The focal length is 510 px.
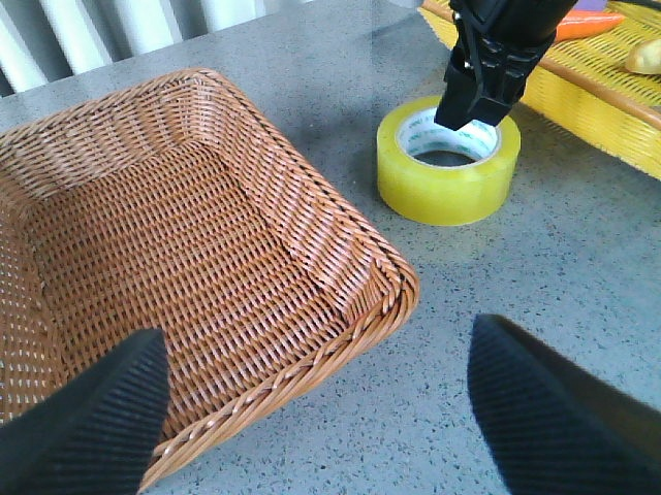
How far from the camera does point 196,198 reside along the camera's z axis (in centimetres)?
42.7

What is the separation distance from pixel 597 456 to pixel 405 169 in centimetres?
32.1

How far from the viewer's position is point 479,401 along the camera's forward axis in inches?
3.97

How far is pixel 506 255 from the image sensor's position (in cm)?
37.0

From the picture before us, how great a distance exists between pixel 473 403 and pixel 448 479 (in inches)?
7.81

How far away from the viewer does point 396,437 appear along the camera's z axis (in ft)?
0.949

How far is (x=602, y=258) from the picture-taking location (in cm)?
35.9

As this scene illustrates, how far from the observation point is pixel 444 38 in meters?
0.533

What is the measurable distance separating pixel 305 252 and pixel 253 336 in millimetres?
70

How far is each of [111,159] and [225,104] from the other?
0.116 meters

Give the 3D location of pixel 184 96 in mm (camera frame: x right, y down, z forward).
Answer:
(-136, -119, 472)

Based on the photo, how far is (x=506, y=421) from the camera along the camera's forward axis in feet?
0.296

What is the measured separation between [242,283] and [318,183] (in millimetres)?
90

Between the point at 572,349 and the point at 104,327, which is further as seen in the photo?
the point at 104,327

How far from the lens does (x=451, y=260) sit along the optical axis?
372 mm

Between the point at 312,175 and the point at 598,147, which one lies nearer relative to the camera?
the point at 312,175

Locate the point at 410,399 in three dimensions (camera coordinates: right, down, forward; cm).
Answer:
(4.8, 10.5, 30.4)

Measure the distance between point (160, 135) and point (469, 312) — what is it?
318mm

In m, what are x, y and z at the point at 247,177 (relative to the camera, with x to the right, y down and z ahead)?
(-0.070, -0.039, 0.425)

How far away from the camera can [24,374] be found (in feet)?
0.970

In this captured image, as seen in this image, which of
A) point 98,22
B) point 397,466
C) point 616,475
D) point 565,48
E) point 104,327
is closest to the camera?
point 616,475

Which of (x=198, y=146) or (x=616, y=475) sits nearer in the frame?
(x=616, y=475)

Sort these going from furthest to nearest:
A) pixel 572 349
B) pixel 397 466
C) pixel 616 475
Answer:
pixel 572 349 → pixel 397 466 → pixel 616 475
